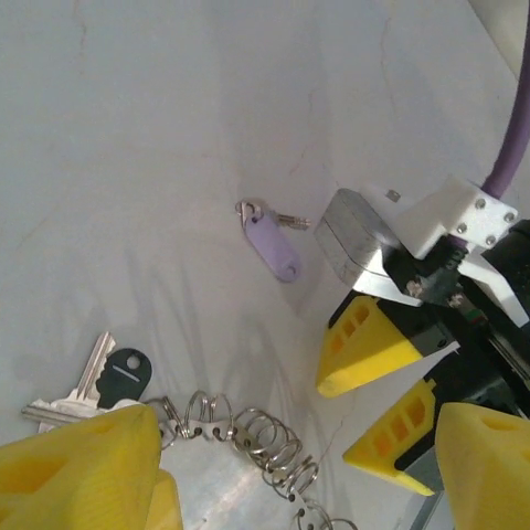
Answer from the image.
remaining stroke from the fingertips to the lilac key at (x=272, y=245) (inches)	7
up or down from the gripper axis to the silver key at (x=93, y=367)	down
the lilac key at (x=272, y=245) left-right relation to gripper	left
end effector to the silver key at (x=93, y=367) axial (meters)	0.09
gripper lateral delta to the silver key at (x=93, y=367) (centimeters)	left by 9
